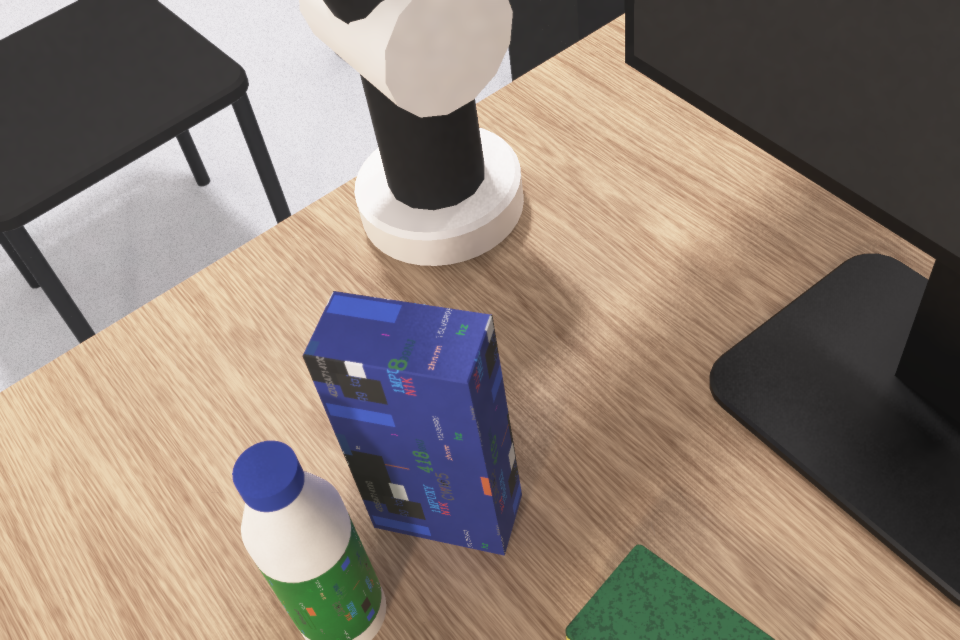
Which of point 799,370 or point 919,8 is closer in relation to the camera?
point 919,8

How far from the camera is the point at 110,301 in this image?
1.898 metres

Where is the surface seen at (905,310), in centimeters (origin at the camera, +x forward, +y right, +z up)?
(65.4, 27.6, 0.6)

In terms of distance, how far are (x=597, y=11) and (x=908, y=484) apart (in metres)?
1.326

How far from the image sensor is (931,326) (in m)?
0.573

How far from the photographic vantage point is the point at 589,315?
694 millimetres

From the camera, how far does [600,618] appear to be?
52.9cm

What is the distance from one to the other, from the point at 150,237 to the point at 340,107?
495mm

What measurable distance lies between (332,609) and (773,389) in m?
0.300

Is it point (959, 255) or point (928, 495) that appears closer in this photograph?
point (959, 255)

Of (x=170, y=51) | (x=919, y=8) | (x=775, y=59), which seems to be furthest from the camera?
(x=170, y=51)

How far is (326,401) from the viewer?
0.503m

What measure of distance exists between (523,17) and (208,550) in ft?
4.758

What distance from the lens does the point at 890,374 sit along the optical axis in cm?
62.6

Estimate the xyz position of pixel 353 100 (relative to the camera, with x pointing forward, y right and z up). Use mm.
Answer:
(2192, -275, 476)

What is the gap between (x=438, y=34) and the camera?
0.599m

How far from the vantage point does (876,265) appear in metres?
0.680
